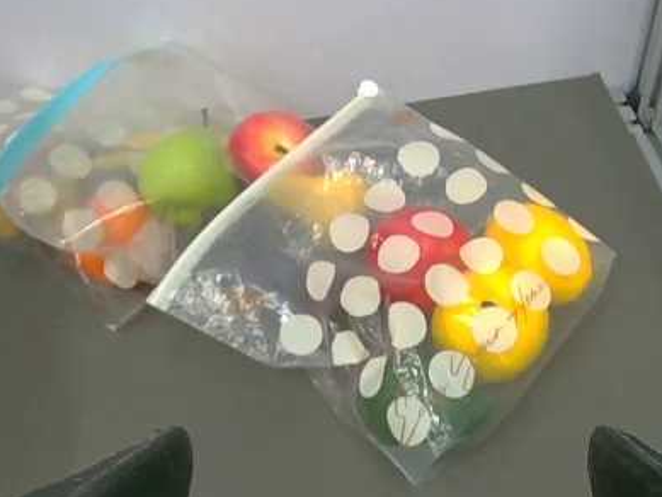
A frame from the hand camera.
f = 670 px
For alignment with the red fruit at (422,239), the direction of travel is right.
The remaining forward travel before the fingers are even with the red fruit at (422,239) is 0.262 m.
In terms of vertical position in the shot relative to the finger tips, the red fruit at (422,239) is further up.
